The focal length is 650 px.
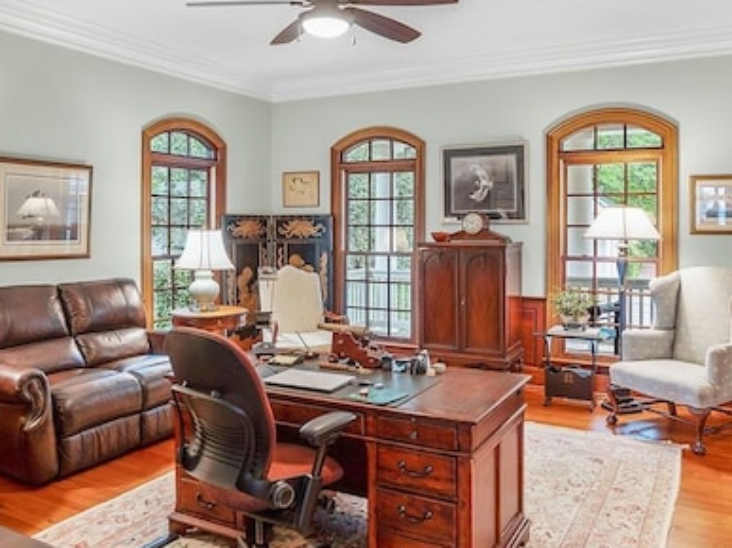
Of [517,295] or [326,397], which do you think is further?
[517,295]

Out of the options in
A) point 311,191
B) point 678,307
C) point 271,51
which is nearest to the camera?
point 678,307

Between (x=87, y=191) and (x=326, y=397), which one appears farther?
(x=87, y=191)

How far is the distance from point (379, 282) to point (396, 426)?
426cm

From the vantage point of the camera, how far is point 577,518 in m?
3.19

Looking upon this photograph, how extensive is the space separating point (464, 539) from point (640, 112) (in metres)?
4.21

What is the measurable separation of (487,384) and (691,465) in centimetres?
195

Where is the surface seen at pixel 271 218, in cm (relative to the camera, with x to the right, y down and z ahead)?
(-98, -58, 679)

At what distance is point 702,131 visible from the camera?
16.6 ft

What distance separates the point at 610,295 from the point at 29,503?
4.51 metres

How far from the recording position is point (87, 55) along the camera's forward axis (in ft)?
16.8

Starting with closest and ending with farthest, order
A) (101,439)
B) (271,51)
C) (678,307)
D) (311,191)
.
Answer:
(101,439) → (678,307) → (271,51) → (311,191)

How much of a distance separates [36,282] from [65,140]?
1.09 m

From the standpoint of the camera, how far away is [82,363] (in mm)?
4464

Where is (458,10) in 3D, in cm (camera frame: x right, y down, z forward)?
(66, -186, 460)

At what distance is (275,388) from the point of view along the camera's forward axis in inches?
108

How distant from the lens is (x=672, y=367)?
4.48 meters

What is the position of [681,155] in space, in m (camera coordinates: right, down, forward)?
(2.52, -0.94, 5.14)

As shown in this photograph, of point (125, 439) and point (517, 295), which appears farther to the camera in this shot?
point (517, 295)

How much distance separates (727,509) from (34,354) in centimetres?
413

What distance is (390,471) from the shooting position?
2.46 metres

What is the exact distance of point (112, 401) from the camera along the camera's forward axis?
4003 millimetres

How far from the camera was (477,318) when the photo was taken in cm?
540
